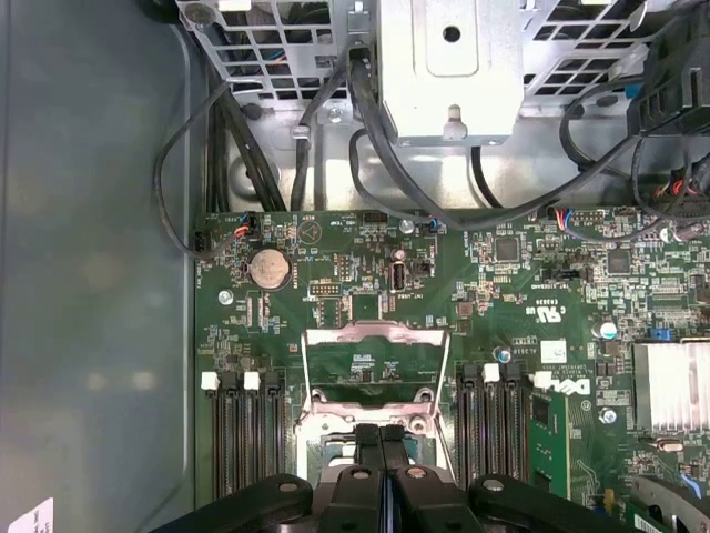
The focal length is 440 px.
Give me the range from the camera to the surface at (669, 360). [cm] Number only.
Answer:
21.4
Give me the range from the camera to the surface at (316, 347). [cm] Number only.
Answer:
22.5
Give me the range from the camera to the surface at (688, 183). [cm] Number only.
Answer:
21.8
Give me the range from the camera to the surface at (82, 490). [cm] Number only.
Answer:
13.7
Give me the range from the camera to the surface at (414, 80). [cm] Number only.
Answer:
15.0
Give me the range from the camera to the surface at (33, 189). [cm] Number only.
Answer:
11.4
